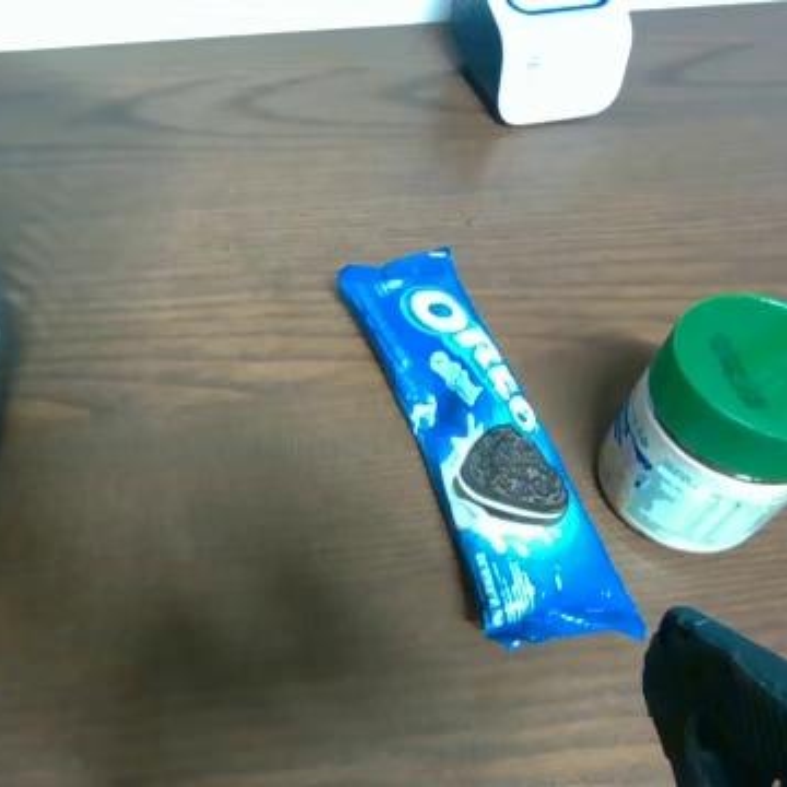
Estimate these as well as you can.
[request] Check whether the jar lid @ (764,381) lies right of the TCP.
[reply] Yes.
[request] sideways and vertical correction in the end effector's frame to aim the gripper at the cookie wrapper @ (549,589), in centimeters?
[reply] Right by 8.8 centimeters / down by 10.1 centimeters.
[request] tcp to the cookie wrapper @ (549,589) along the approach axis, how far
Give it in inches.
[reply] 4.9 inches.
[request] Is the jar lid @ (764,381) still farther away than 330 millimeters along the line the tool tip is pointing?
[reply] No.
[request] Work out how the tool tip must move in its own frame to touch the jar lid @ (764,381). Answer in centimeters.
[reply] Right by 15.3 centimeters / down by 2.7 centimeters / forward by 14.1 centimeters.
